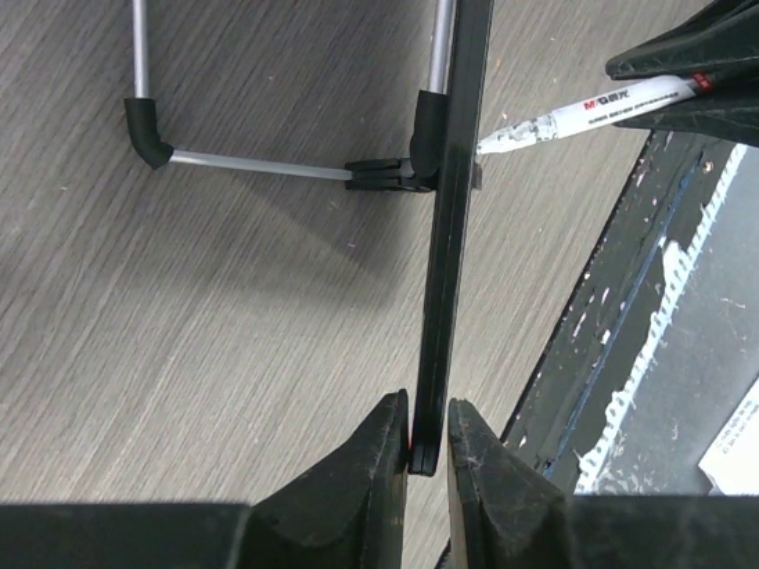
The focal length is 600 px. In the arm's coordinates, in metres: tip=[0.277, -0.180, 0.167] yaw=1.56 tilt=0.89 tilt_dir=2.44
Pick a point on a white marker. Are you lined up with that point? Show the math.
White marker: pixel (661, 90)
Spot straight below the gripper: (213, 315)
Gap right in the picture: about 0.107 m
Gap up in the picture: about 0.086 m
Picture right, in the arm's axes = (cos(yaw), sin(yaw)) = (cos(1.56), sin(1.56)) = (0.011, 1.000)
Picture up, in the arm's axes = (-sin(yaw), cos(yaw)) = (-1.000, 0.011)
Move = gap right * picture right + gap up * picture up = 0.107 * (0.011, 1.000) + 0.086 * (-1.000, 0.011) = (-0.085, 0.108) m
Goal = tip + move = (0.277, -0.180) + (-0.085, 0.108) = (0.192, -0.072) m
Length of the move = sqrt((-0.085)^2 + 0.108^2) = 0.137 m
Lined up (within 0.02 m)? 0.137 >= 0.02, so no
